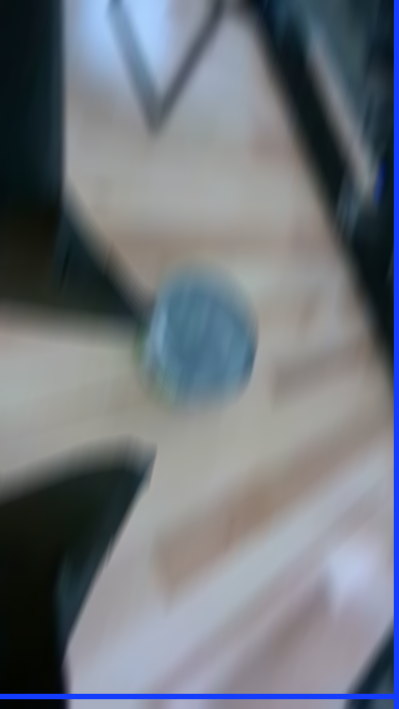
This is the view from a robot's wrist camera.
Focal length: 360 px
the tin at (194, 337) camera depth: 23.8 cm
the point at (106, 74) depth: 30.5 cm
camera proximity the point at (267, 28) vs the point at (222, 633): the point at (222, 633)
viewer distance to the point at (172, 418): 25.4 cm
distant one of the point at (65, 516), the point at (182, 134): the point at (182, 134)
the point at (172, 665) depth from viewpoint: 21.0 cm
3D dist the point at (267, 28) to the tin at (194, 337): 50.8 cm
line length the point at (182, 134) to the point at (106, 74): 7.9 cm
